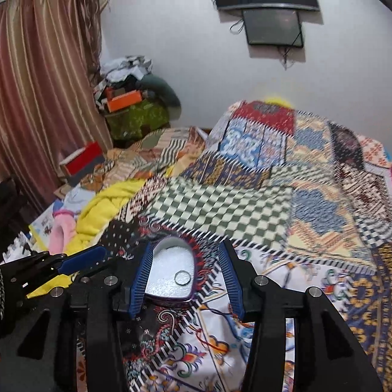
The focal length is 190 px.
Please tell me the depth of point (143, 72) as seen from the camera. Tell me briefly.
Along the camera's viewing axis, point (143, 72) is 1.281 m out.
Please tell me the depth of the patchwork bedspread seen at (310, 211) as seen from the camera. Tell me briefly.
Along the camera's viewing axis, the patchwork bedspread seen at (310, 211) is 0.284 m out.
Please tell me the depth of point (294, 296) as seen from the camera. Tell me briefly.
Along the camera's viewing axis, point (294, 296) is 0.068 m out.
